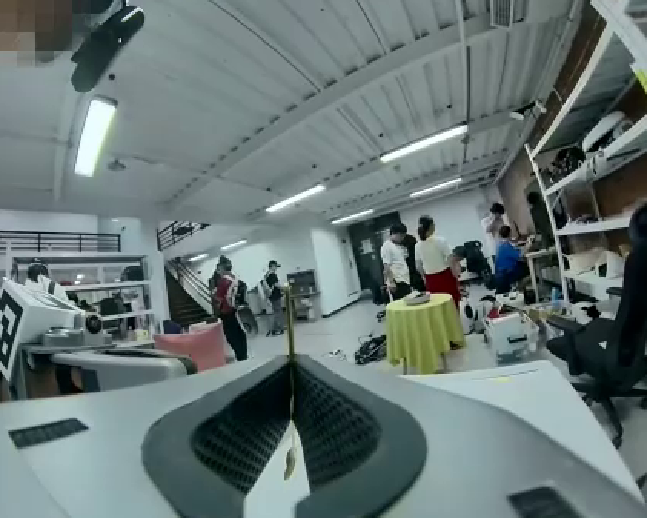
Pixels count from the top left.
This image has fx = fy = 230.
- the yellow cloth seen at (420,328) camera depth (m): 1.82
- the spot at pixel (249,126) vs the spot at pixel (329,159) nearer camera: spot at pixel (249,126)
- direct distance the spot at pixel (380,168)–the yellow cloth seen at (420,328) (m): 3.00
- distance from camera to the spot at pixel (380,168) (m): 3.91
- the spot at pixel (332,131) farther than the spot at pixel (136,126) by (m): 1.13
- nearest pick (the spot at pixel (358,243), the spot at pixel (395,332)): spot at pixel (395,332)
- est. distance the spot at pixel (136,126) to the spot at pixel (395,332) (m): 3.26
